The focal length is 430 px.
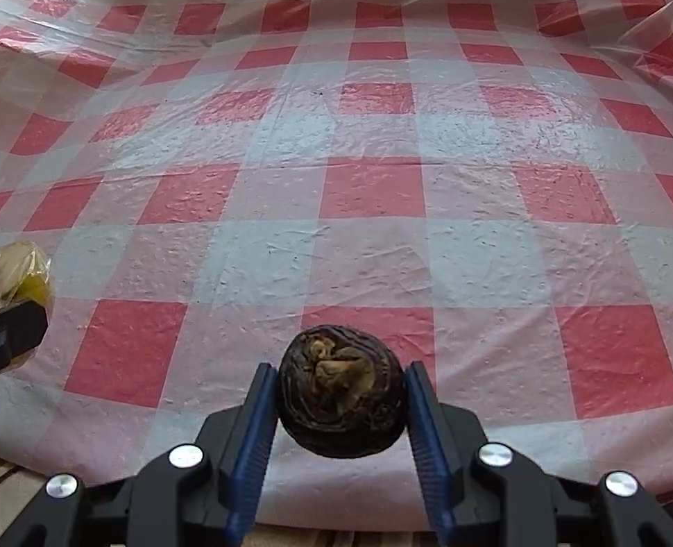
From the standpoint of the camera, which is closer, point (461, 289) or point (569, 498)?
point (569, 498)

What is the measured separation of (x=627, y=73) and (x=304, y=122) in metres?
0.355

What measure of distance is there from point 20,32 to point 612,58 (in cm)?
69.3

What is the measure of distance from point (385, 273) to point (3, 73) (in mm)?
467

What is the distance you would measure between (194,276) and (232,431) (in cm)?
13.2

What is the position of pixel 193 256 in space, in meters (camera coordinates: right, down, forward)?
(-0.075, -0.009, 0.218)

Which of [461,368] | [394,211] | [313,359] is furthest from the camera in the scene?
[394,211]

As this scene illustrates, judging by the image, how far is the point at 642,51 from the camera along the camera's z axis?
0.333m

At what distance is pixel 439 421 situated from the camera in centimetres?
9.1

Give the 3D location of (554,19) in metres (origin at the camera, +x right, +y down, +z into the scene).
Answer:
(0.261, -0.307, 0.401)

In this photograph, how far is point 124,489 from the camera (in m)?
0.072

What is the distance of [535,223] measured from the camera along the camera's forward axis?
0.210 metres

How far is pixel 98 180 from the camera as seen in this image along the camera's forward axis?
282 millimetres

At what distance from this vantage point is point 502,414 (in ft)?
0.486

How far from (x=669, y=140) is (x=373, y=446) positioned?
13.36 inches

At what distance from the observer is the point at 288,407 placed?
0.111 meters

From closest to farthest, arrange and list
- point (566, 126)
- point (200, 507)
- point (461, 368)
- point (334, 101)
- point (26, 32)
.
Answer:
point (200, 507) < point (461, 368) < point (566, 126) < point (334, 101) < point (26, 32)

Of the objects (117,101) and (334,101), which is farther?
(117,101)

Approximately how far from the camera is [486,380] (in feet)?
0.518

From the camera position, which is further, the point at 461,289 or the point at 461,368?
the point at 461,289

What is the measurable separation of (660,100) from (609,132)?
5.21 inches

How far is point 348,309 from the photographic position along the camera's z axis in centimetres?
18.7

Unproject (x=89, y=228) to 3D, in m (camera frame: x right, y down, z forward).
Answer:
(-0.162, -0.029, 0.246)
